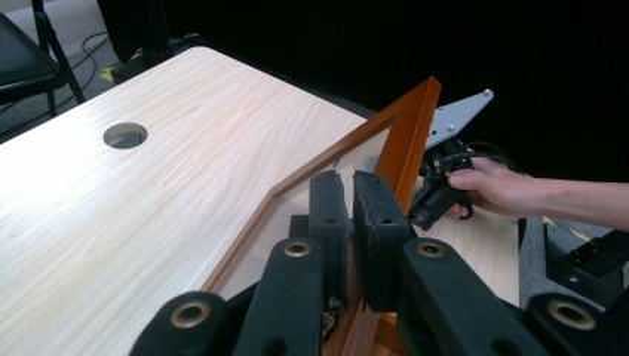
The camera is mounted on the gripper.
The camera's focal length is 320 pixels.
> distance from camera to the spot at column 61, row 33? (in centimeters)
136.8 cm
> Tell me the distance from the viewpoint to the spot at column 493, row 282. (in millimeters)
386 mm
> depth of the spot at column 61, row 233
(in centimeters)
31.1 cm
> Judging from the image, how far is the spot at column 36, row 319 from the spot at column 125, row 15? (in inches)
42.6 in
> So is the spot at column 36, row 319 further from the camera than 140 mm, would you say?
Yes
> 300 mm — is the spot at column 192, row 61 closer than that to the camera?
No
